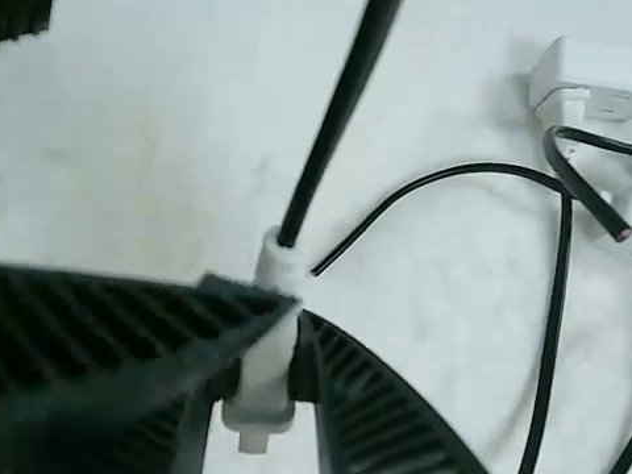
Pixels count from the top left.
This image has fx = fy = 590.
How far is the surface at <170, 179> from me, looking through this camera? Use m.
Roughly 0.253m.
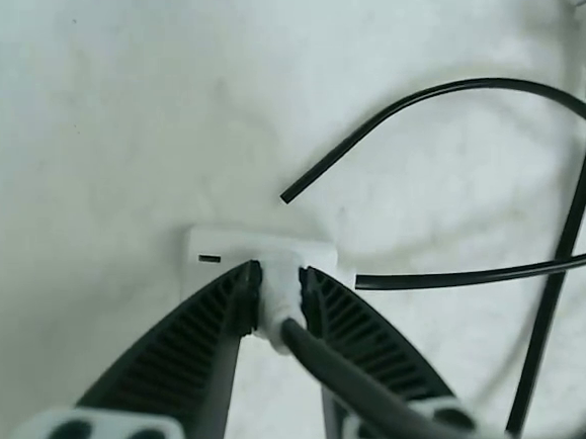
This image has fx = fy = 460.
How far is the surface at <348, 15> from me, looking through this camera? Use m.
Roughly 0.152m.
